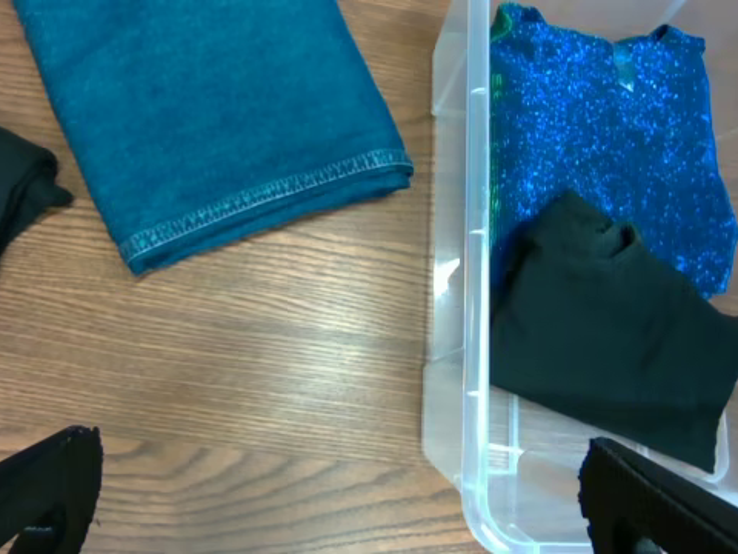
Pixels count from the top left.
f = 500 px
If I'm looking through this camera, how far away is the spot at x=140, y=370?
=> 34cm
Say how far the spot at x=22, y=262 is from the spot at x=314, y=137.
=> 22cm
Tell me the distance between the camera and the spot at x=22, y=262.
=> 33cm
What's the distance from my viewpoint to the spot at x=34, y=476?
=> 7cm
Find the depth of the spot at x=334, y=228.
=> 38cm
